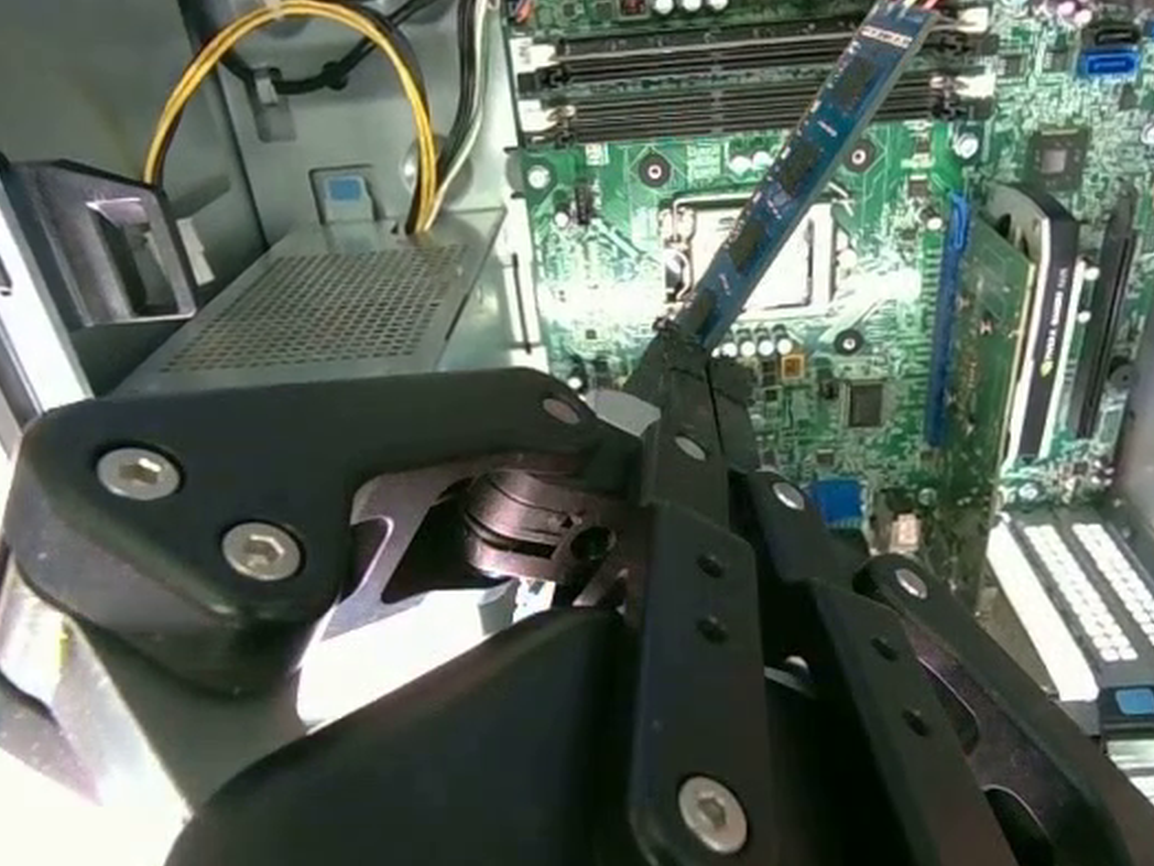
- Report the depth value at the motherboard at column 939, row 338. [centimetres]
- approx. 34.7 centimetres
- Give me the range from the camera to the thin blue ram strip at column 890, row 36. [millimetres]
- approx. 165 millimetres
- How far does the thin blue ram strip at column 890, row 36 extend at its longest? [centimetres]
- approx. 6.7 centimetres
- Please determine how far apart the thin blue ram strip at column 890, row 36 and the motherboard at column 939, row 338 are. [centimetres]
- approx. 20.1 centimetres
